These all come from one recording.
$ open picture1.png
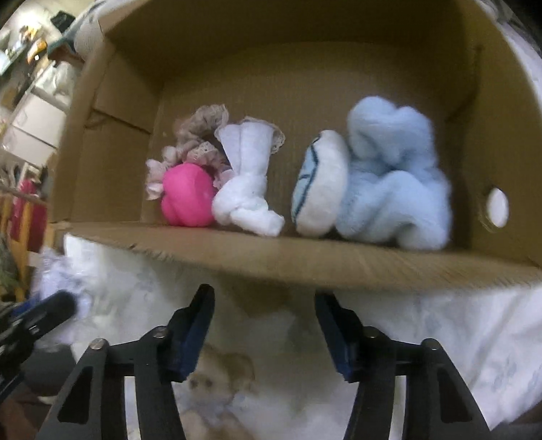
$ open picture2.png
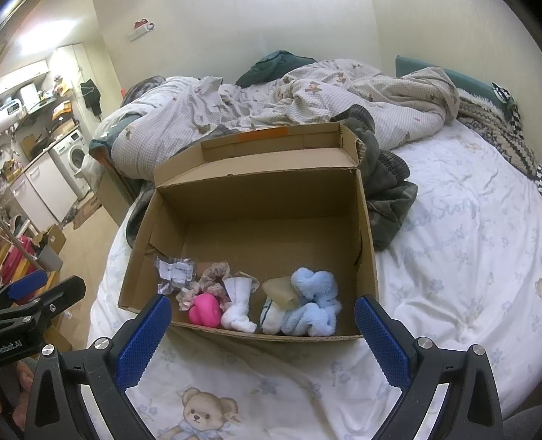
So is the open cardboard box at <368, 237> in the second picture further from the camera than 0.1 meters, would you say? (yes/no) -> yes
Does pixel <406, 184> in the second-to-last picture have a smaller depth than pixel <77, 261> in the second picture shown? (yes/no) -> yes
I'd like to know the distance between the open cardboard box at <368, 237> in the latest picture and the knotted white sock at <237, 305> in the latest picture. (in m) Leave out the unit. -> 0.169
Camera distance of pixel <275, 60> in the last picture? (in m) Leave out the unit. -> 1.160
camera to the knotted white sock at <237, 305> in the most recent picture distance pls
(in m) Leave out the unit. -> 0.254
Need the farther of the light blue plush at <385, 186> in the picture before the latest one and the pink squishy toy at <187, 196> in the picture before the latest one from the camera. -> pink squishy toy
